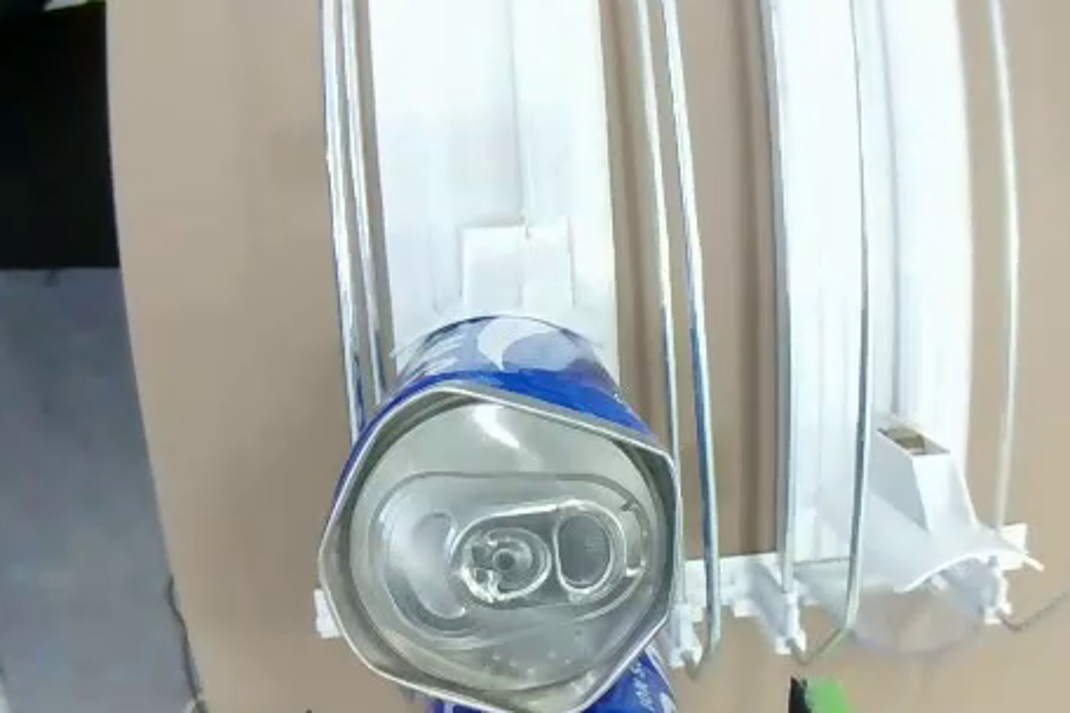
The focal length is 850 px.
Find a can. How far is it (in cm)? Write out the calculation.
Location: (500, 545)
Edges: (347, 465), (678, 568)
Apparent span = √((678 − 347)² + (568 − 465)²) = 347 px
Physical span ≈ 5.0 cm
Distance = focal length × physical span / apparent span = 850 × 5.0 / 347 = 12.2 cm
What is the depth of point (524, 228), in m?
0.236
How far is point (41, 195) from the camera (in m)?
0.672
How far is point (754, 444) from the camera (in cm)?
26.0
